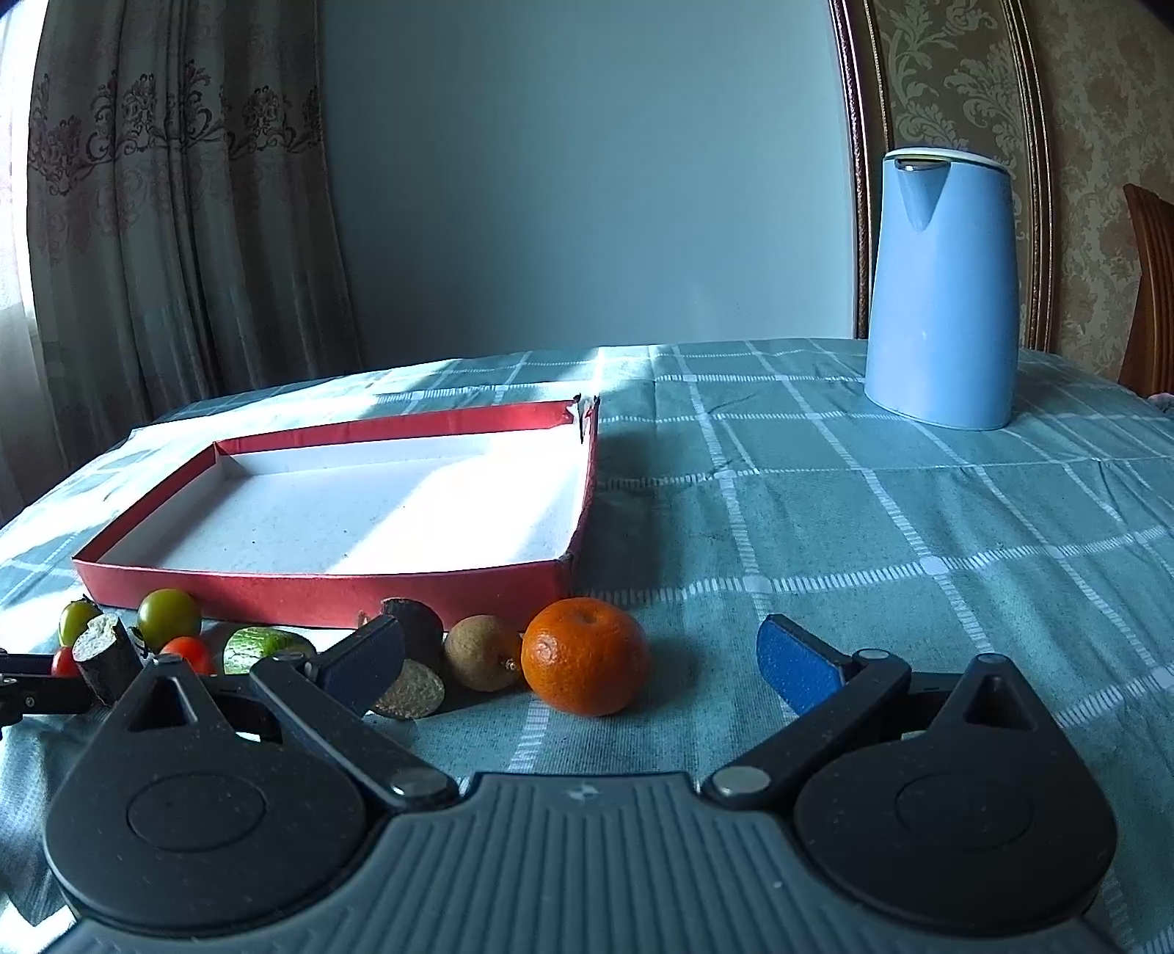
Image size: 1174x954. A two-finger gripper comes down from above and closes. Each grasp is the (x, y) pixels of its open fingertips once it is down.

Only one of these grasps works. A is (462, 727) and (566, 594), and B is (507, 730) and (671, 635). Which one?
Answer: B

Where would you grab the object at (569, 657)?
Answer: [[534, 754], [627, 607]]

